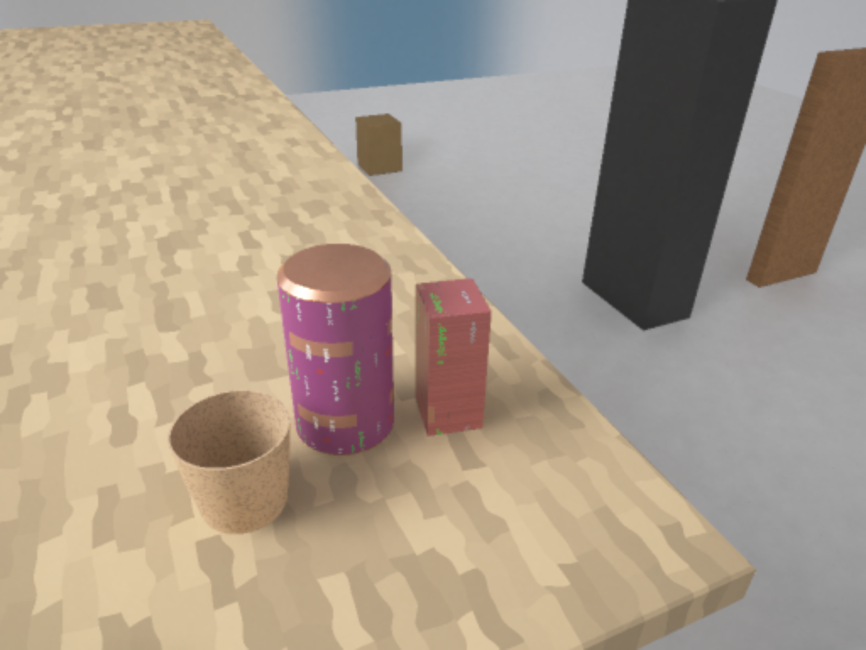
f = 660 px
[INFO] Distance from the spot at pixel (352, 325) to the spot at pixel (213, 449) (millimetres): 116 mm
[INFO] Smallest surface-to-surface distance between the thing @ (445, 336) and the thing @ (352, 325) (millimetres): 19 mm
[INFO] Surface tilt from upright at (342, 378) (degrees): 0°
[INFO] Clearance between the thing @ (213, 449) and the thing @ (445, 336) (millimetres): 90 mm
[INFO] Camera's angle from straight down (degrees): 57°
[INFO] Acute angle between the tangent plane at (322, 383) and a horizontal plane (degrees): 90°
